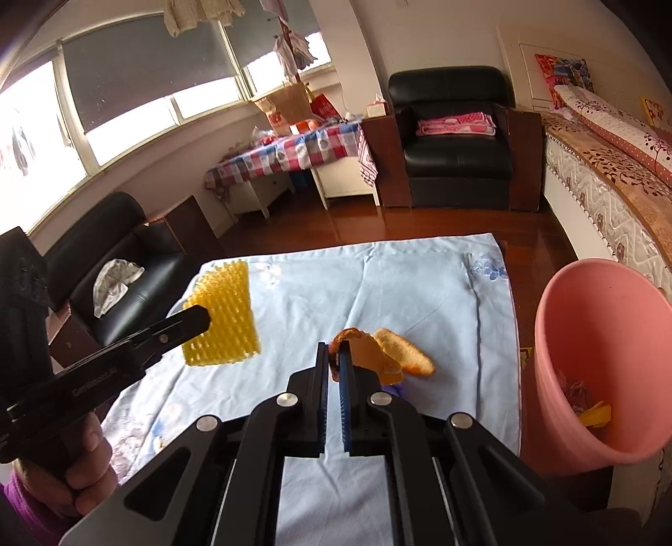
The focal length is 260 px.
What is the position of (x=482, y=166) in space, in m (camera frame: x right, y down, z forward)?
(0.706, -0.571, 0.991)

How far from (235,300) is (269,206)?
2065 millimetres

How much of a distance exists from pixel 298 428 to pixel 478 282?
0.248 metres

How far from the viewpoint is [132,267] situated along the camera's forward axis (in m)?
1.008

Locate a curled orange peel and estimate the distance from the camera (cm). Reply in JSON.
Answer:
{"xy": [366, 350], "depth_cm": 13.9}

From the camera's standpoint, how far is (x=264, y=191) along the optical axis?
1849mm

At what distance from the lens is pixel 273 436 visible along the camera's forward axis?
0.213 feet

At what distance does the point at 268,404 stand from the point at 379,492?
145mm

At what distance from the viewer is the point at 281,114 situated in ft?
4.866

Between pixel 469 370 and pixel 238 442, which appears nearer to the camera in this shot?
pixel 238 442

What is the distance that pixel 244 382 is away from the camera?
0.858ft

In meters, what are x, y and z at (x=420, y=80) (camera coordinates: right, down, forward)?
(0.552, -1.321, 1.202)

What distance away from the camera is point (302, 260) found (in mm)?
377

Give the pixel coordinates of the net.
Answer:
(222, 314)

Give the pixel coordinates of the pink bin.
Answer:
(600, 336)

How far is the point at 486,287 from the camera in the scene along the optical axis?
0.795ft

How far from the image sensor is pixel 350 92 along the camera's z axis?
1.516 metres

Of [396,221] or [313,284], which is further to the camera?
[396,221]

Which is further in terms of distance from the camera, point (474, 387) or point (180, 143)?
point (180, 143)

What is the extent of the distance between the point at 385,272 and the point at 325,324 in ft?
0.315
